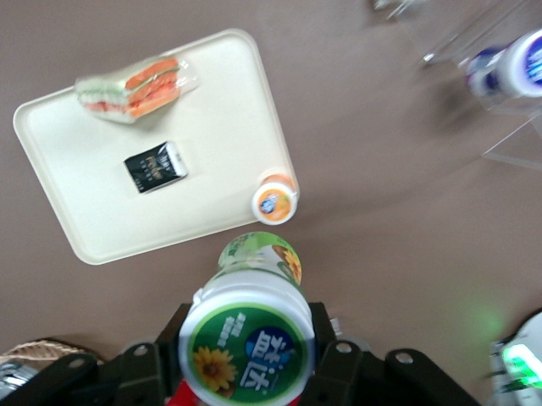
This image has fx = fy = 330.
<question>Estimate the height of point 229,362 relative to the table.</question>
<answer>38.1 centimeters.</answer>
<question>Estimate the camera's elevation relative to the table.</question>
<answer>48.4 centimeters.</answer>
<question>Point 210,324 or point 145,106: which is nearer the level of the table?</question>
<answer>Point 145,106.</answer>
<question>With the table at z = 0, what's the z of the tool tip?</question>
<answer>34.9 centimeters.</answer>
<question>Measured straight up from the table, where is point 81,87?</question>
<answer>4.2 centimeters.</answer>
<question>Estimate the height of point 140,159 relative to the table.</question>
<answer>3.0 centimeters.</answer>
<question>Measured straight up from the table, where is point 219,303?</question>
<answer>37.8 centimeters.</answer>
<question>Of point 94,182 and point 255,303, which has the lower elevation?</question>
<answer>Point 94,182.</answer>
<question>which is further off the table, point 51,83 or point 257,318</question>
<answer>Point 257,318.</answer>
